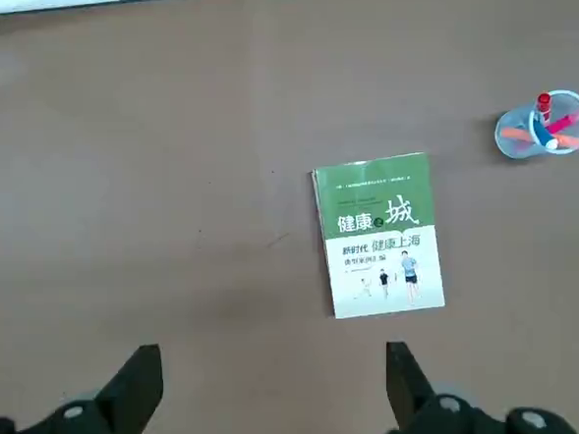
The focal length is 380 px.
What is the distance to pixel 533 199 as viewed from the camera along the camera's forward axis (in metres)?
0.623

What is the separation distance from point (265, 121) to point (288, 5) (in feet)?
0.636

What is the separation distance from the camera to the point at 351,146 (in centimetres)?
62.6

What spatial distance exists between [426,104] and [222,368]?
22.02 inches

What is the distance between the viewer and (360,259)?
1.953 ft

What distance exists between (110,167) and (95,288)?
206 millimetres

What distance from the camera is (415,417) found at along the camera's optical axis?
0.322ft

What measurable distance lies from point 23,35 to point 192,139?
1.074 ft

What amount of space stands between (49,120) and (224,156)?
0.299m

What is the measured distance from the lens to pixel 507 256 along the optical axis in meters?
0.628

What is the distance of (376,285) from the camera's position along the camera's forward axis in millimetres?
596

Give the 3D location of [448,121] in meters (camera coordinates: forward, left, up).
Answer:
(0.620, -0.264, 0.159)

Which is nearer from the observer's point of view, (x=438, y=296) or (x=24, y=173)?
(x=438, y=296)

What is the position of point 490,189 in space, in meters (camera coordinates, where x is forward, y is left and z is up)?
(0.624, -0.334, 0.047)

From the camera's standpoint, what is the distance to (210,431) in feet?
2.150

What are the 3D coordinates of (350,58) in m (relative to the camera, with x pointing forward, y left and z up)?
(0.619, -0.100, 0.262)

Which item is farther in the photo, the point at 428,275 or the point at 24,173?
the point at 24,173

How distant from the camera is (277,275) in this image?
25.16 inches

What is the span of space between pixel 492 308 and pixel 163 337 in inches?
21.98

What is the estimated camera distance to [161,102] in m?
0.631

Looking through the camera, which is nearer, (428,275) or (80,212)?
(428,275)
